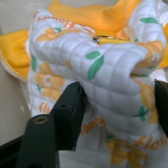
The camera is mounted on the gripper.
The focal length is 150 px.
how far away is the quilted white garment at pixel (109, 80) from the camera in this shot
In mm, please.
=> I'd estimate 63 mm.
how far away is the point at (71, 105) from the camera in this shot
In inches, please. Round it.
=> About 3 in from the camera.
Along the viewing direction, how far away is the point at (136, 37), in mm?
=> Around 111 mm.
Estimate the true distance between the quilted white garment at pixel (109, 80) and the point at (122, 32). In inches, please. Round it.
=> Around 3 in, point to point.
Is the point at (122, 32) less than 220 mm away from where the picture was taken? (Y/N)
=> Y
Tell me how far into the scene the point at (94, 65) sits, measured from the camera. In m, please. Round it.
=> About 0.07 m from the camera.
